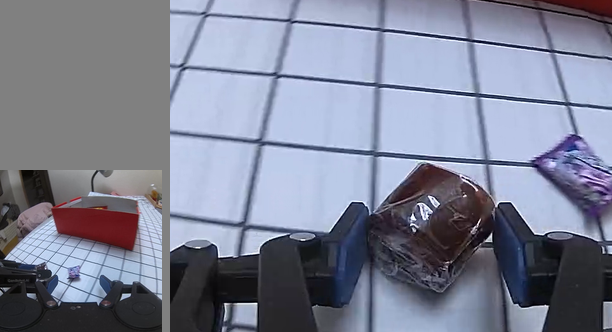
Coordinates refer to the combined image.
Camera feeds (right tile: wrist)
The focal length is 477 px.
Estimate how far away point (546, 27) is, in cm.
27.4
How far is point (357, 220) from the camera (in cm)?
13.6
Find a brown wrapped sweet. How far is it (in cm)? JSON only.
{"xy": [433, 227], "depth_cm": 13.8}
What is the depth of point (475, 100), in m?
0.22
